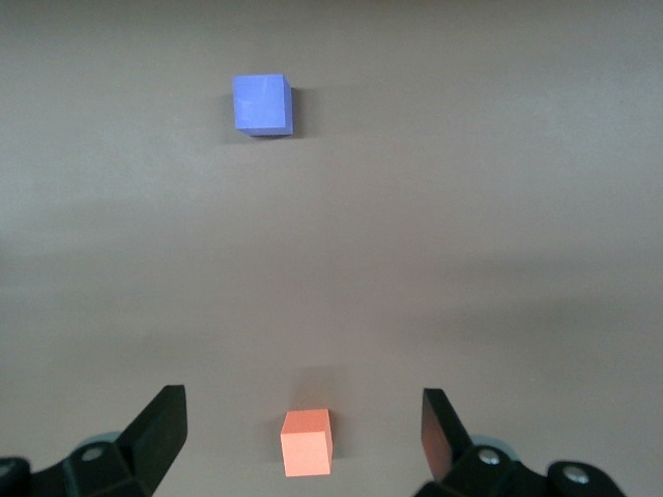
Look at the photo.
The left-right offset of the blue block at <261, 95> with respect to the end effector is 0.070 m left.
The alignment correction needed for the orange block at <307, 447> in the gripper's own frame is 0.022 m left and 0.241 m down.
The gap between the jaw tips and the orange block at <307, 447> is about 0.414 m.
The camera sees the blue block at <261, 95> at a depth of 0.462 m.
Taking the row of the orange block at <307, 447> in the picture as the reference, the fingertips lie above it.
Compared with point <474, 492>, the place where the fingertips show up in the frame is higher.
